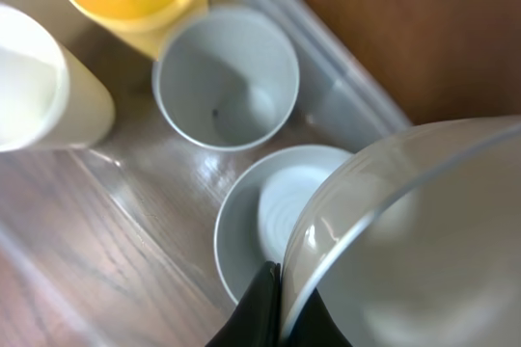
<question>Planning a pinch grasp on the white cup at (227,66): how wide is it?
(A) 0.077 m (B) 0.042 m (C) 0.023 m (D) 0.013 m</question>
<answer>(A)</answer>
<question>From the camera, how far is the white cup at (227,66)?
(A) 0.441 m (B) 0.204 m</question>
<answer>(B)</answer>
